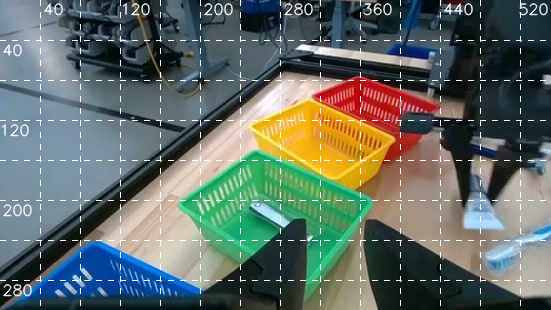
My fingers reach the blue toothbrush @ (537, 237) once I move 0.23 m right, 0.11 m down and 0.19 m forward.
